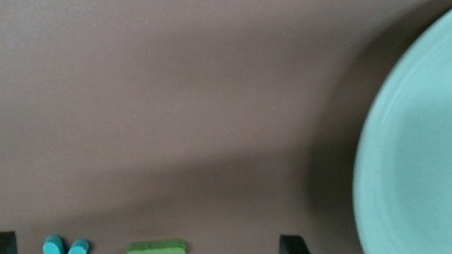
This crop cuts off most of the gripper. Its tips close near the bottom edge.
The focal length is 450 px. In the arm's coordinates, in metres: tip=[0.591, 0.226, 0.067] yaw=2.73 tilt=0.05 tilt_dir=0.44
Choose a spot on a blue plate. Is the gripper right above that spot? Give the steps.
Blue plate: pixel (450, 167)
Where the gripper would land: (164, 174)
Gap right in the image ≈ 0.148 m
Gap up in the image ≈ 0.005 m
Image right, in the arm's axes = (cos(yaw), sin(yaw)) = (cos(2.73), sin(2.73)) = (-0.916, 0.400)
Image up, in the arm's axes = (-sin(yaw), cos(yaw)) = (-0.400, -0.916)
Move = gap right * image right + gap up * image up = 0.148 * (-0.916, 0.400) + 0.005 * (-0.400, -0.916) = (-0.138, 0.055) m
Goal = tip + move = (0.591, 0.226) + (-0.138, 0.055) = (0.453, 0.281) m
Distance to move = sqrt((-0.138)^2 + 0.055^2) = 0.149 m
Lined up (within 0.02 m)? 0.149 >= 0.02, so no
